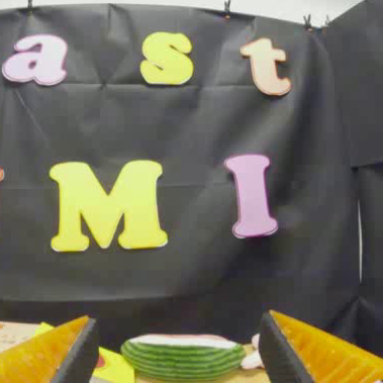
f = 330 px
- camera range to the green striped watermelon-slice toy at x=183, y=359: 633 mm
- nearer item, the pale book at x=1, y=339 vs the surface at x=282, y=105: The pale book at x=1, y=339
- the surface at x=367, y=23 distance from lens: 937 mm
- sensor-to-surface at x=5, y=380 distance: 80 mm
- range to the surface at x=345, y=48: 1099 mm
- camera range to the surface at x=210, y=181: 1052 mm
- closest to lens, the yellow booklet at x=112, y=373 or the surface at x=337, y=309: The yellow booklet at x=112, y=373
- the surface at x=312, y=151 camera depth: 1128 mm
